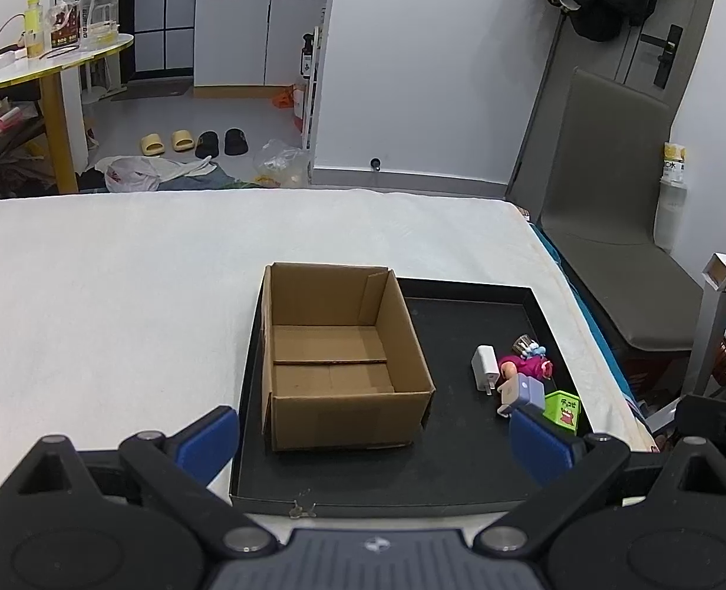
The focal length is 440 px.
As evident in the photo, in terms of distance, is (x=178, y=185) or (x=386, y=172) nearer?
(x=178, y=185)

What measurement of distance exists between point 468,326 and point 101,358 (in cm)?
48.6

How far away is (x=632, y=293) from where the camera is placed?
2.517 ft

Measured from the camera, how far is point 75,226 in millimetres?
671

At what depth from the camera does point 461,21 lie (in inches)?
53.81

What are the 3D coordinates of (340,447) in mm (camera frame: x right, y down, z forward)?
(-23, 148, 412)

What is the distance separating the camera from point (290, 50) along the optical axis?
2.333 metres

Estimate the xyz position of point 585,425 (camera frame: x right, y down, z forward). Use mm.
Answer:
(260, 151, 454)

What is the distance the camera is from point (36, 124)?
44.97 inches

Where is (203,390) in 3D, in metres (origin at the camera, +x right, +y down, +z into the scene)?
(-0.178, 0.105, 0.462)

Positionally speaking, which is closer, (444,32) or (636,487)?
(636,487)

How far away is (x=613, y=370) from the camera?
56.4 centimetres

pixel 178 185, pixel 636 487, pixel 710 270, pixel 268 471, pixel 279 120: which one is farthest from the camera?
pixel 279 120

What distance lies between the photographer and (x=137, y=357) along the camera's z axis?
48.1cm

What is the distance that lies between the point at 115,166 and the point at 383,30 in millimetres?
1101

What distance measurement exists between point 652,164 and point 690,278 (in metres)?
0.305

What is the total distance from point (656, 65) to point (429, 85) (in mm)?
854

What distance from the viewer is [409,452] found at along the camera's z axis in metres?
0.436

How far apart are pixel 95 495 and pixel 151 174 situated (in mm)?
1719

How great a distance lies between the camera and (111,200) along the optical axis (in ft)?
2.442

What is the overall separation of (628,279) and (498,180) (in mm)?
1143

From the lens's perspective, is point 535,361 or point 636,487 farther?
point 535,361

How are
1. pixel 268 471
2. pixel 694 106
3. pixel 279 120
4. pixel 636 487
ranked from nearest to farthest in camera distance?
1. pixel 636 487
2. pixel 268 471
3. pixel 694 106
4. pixel 279 120
